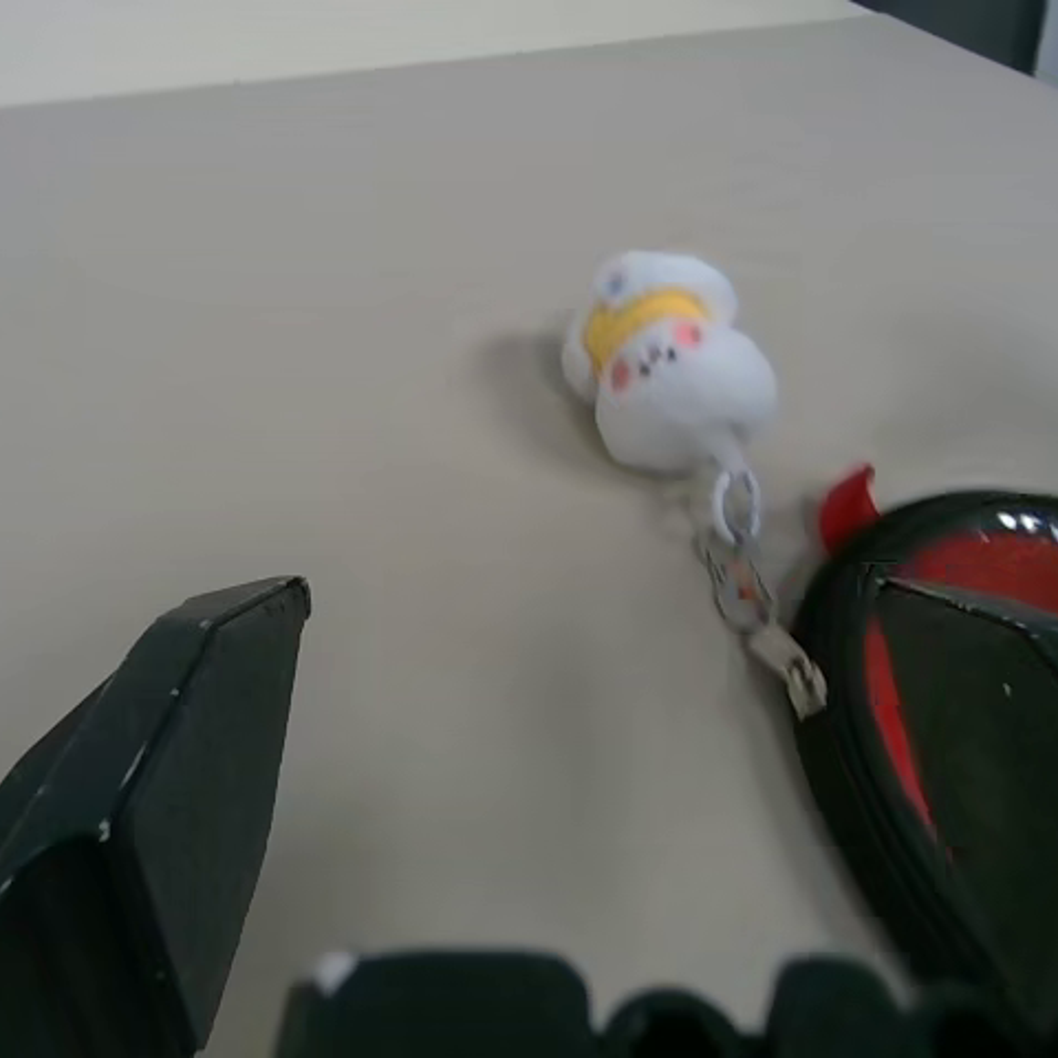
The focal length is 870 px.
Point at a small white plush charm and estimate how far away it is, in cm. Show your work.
Location: (682, 386)
Edge pixels: (664, 472), (675, 254)
Size in pixels = √((675 − 664)² + (472 − 254)²) = 218 px
True size ≈ 6.0 cm
Distance from the camera = focal length × true size ÷ size in pixels = 870 × 6.0 ÷ 218 = 23.9 cm
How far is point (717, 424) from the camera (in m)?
0.22
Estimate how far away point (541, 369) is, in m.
0.26
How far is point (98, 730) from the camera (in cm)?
6.5
